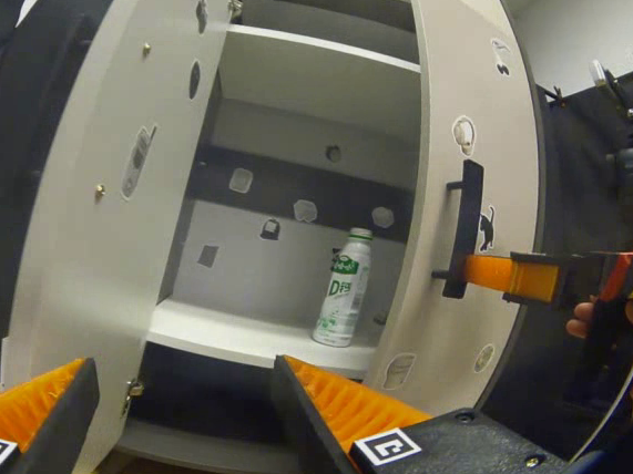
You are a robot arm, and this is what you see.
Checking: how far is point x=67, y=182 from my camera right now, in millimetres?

113 millimetres

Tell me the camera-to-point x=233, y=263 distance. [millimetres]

658 millimetres

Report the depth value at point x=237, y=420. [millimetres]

521 millimetres

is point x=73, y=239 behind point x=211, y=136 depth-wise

No

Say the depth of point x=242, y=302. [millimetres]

665 millimetres

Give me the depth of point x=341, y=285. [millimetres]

527 millimetres

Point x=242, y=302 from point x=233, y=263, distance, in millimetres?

91 millimetres

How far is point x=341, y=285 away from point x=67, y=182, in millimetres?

449 millimetres

